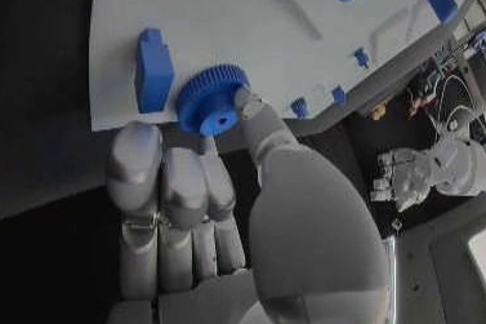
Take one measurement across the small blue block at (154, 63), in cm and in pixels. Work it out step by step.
True size ≈ 3.1 cm
Opposite edges: (154, 29), (154, 112)
Size in the image = 112 - 29 = 83 px
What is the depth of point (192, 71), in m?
0.101
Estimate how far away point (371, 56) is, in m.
0.195
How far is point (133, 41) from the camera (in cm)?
6.3
